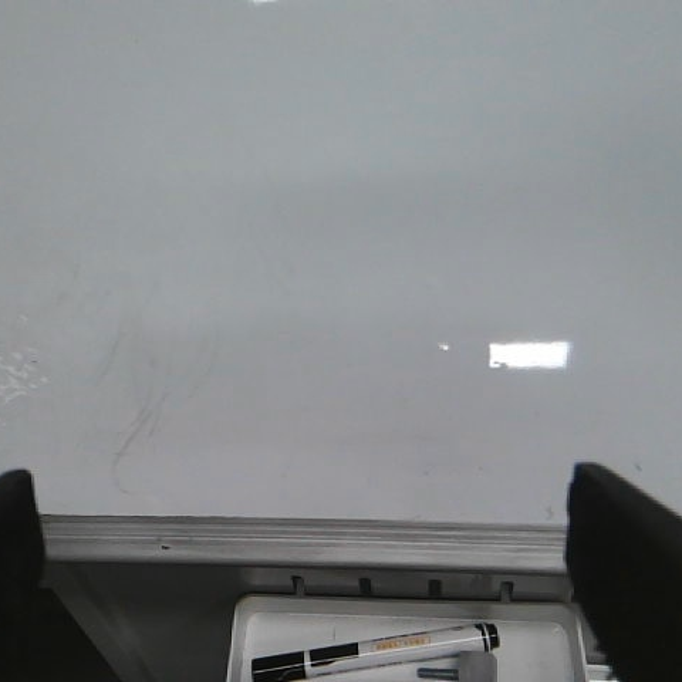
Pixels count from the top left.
<question>Straight-line distance, gripper fingertips to the whiteboard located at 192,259? (in centimeters)</question>
<answer>Estimated at 19.1 cm.</answer>
<question>Estimate the distance from the fingertips to the marker located at 445,642. (in centimeters)</question>
<answer>About 32.9 cm.</answer>
